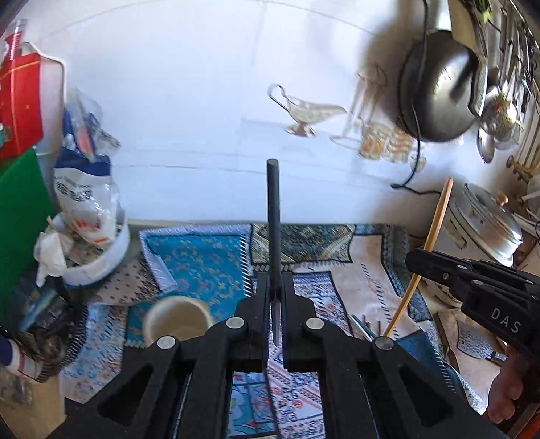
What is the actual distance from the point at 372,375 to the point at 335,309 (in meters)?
0.370

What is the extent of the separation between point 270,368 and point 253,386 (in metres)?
0.041

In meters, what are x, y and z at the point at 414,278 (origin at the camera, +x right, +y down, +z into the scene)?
(0.114, 0.046, 0.145)

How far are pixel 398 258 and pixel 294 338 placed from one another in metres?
0.533

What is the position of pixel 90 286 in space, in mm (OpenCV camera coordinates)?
(-310, 112, 279)

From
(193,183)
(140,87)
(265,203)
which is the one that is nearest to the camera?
(140,87)

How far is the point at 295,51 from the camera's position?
0.262 meters

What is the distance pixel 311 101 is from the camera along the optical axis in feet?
1.044

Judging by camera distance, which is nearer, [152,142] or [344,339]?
[344,339]

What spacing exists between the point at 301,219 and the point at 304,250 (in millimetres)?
79

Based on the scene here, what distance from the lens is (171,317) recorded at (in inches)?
10.01

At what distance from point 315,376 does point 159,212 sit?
1.379 ft

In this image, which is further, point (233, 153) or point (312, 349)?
point (233, 153)

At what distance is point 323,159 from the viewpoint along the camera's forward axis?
1.280 ft

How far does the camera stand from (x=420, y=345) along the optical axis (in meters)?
0.337

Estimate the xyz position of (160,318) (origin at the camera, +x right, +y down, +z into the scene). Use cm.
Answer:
(-14.4, 12.8, 24.5)

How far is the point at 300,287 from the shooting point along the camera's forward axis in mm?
430

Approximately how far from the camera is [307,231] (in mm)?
476

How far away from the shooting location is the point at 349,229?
497mm

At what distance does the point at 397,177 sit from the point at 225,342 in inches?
19.12

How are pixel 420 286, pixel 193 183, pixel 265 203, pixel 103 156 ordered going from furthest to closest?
pixel 420 286 > pixel 265 203 > pixel 193 183 > pixel 103 156

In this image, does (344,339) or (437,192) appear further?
(437,192)

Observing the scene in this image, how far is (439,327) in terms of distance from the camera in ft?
1.204
